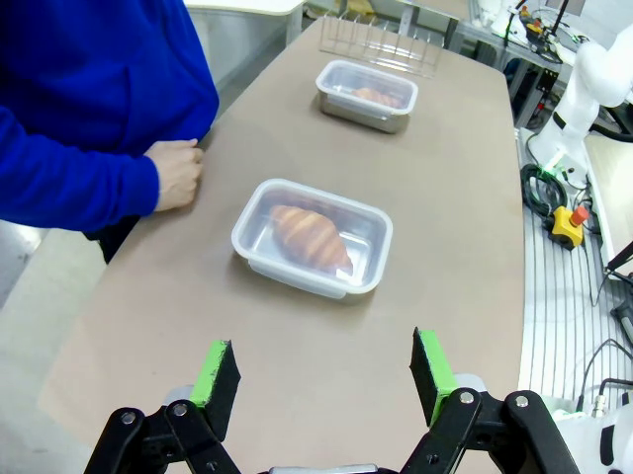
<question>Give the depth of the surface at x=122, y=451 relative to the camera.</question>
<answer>7.2 cm</answer>
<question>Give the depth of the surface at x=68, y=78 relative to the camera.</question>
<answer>32.7 cm</answer>
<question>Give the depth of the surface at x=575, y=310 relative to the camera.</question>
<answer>64.7 cm</answer>
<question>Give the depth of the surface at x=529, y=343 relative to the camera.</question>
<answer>59.8 cm</answer>
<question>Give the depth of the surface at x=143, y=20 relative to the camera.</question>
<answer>37.5 cm</answer>
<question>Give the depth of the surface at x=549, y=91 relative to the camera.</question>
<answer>157.3 cm</answer>
